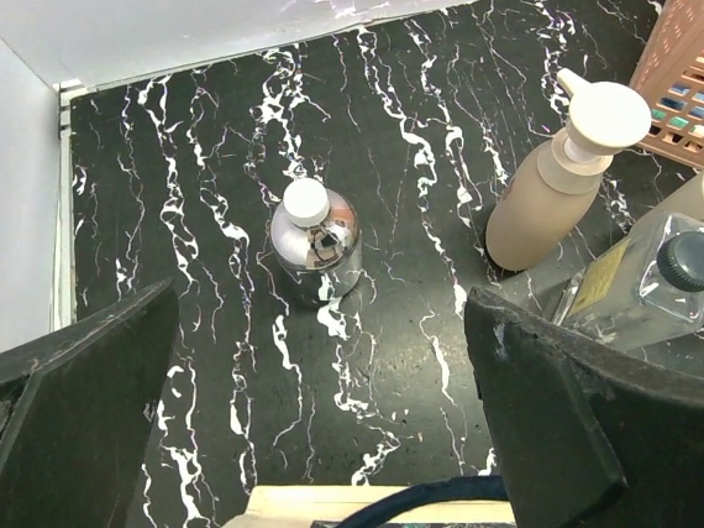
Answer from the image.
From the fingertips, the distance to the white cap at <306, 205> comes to 190 mm.
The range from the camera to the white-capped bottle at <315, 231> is 360 mm.
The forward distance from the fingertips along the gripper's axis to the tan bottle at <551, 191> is 172 mm.
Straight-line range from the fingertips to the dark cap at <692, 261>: 259 mm.
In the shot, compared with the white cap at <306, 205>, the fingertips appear lower.
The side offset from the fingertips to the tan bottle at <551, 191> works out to 167 mm right.
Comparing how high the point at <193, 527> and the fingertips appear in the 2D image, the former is lower.
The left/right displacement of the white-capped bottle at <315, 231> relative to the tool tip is 6 mm left.
